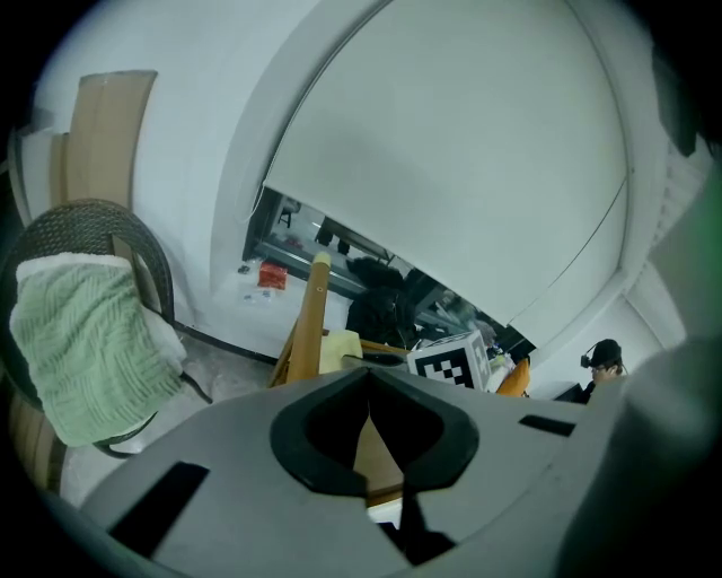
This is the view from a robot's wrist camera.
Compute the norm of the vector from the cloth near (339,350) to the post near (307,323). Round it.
0.11 m.
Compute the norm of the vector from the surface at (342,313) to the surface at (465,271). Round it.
0.62 m.
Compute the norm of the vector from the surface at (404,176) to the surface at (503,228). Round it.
0.51 m.
